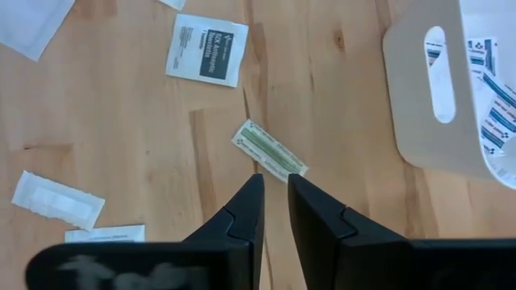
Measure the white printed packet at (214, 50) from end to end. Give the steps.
Physical size ≈ 5.6 cm
Opposite edges: (171, 43), (243, 56)
Size in the image = sqrt((243 - 171)^2 + (56 - 43)^2) = 73 px
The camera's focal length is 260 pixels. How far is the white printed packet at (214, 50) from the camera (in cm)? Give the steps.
Distance = focal length * physical size / size in the image = 260 * 5.6 / 73 = 19.9 cm
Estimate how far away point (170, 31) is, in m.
0.201
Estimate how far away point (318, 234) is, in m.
0.071
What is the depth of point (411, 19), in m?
0.175
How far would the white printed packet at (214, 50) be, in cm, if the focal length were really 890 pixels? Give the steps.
Distance = focal length * physical size / size in the image = 890 * 5.6 / 73 = 68.3 cm
